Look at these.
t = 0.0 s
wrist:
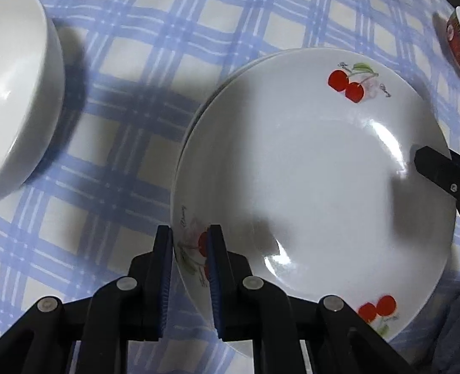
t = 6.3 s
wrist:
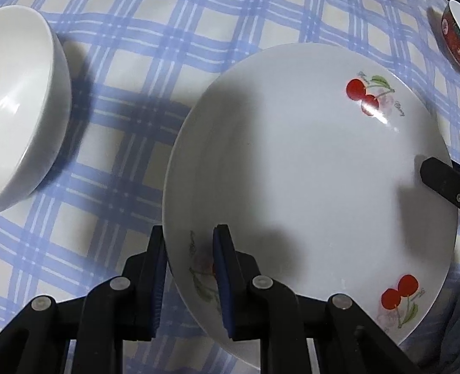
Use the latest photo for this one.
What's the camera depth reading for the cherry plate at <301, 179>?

6.2 inches

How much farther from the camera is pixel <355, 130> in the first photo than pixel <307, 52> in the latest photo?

0.8 inches

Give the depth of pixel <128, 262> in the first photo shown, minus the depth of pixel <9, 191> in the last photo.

2.0 inches

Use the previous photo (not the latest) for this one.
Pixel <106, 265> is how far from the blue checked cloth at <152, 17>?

6.6 inches

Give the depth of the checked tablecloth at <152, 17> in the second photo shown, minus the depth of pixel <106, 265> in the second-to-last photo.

0.9 inches

